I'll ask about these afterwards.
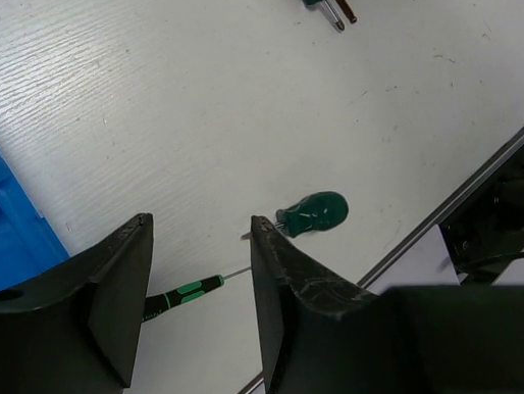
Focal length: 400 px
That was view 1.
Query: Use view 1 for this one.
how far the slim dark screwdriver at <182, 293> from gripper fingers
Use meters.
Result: 0.186 m
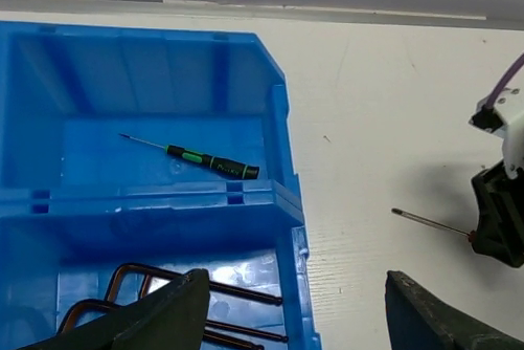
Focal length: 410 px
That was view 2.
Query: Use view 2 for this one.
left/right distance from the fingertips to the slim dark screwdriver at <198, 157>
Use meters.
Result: 0.113 m left
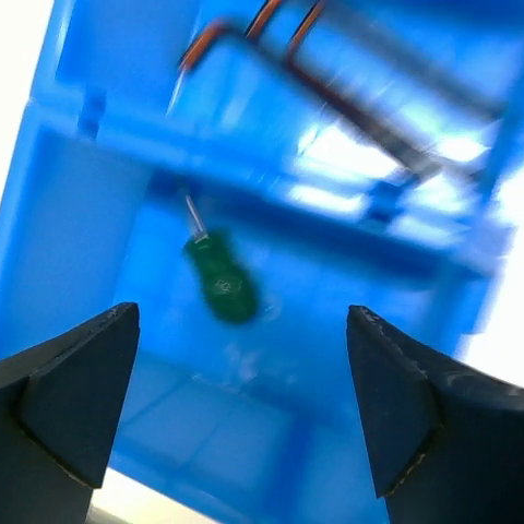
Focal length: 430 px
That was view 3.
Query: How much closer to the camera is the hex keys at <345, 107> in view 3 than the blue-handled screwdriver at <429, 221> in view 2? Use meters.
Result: 0.194 m
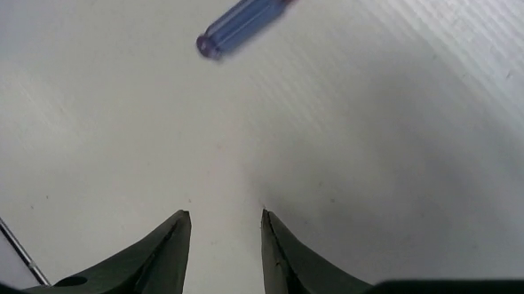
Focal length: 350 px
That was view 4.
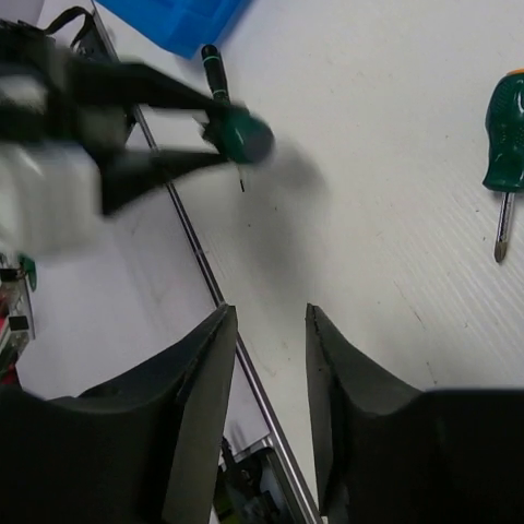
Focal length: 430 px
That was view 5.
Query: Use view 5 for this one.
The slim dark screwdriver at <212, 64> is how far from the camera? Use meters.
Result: 0.399 m
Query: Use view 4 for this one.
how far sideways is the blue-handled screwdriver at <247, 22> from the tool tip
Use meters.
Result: 0.010 m right
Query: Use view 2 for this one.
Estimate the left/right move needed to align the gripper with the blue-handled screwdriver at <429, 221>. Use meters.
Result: 0.142 m right
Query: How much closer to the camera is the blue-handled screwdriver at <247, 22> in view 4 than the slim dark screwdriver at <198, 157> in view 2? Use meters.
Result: 0.225 m
